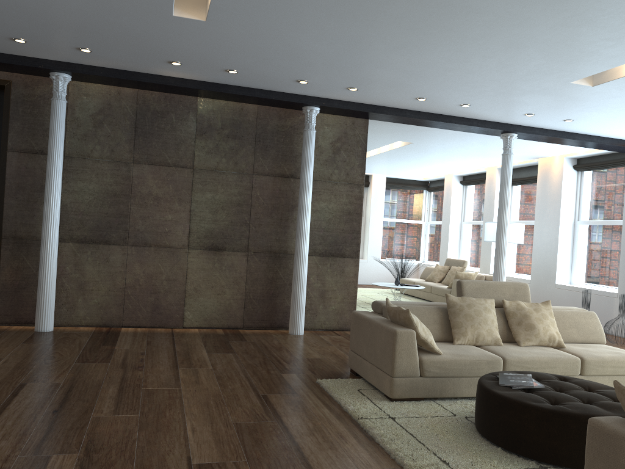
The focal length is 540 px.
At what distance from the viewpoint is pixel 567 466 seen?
3.15m

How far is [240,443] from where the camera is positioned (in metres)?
3.27

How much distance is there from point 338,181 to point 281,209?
2.86 ft

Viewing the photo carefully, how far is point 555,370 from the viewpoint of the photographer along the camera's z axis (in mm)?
4630

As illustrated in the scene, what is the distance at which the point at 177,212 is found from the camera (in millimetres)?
6726

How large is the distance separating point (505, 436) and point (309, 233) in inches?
156

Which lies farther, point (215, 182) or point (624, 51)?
point (215, 182)

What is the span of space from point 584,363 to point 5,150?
6.41 meters

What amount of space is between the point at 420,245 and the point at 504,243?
7.83 m

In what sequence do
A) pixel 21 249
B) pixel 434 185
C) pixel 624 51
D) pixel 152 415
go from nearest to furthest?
pixel 152 415, pixel 624 51, pixel 21 249, pixel 434 185

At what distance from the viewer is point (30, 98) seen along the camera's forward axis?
246 inches

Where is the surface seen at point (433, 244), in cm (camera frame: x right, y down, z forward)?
(337, 28, 1505)

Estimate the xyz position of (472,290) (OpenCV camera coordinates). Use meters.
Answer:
(1.54, 0.54, 5.22)

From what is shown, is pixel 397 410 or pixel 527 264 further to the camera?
pixel 527 264

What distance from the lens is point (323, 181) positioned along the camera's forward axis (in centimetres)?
724

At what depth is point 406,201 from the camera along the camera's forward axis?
50.5 feet

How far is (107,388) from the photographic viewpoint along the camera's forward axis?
416 cm

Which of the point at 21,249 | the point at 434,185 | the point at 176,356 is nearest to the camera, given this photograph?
the point at 176,356

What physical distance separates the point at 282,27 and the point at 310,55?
2.31 ft

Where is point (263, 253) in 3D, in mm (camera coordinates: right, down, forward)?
(-631, 250, 7033)

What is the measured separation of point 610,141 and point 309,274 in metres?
4.88

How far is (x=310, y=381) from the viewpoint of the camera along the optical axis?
15.6 feet

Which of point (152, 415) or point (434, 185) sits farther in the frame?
point (434, 185)
